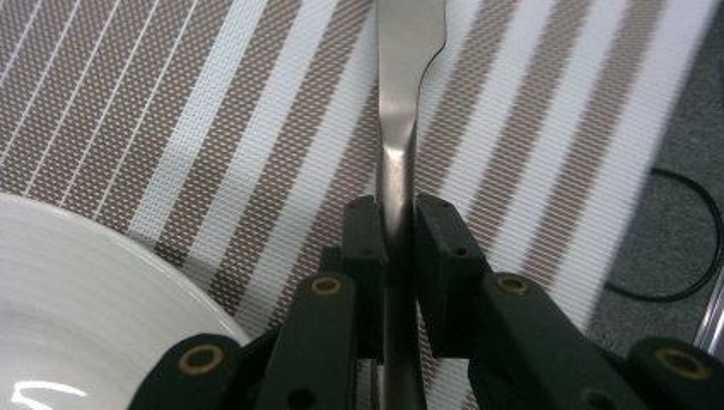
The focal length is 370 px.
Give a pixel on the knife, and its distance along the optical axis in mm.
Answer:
[407, 77], 98 mm

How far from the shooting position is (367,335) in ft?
0.244

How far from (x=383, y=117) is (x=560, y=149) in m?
0.068

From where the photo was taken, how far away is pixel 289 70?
0.129 meters

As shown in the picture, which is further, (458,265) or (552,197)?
(552,197)

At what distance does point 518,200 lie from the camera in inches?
4.88

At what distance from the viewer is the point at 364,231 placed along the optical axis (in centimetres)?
8.2

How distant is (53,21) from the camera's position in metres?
0.131

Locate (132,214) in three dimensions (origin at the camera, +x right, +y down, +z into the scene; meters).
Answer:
(-0.079, 0.003, 0.127)

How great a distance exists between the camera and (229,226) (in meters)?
0.126

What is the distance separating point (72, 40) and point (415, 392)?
0.160m

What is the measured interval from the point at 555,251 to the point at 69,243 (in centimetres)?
13.9

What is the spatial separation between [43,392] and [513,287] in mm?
137

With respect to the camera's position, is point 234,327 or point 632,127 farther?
point 632,127

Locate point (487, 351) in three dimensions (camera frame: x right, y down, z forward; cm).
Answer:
(2.3, 2.7, 6.7)

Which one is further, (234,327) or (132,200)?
(132,200)

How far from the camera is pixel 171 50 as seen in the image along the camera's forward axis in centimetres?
13.0

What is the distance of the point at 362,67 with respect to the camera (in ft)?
0.420
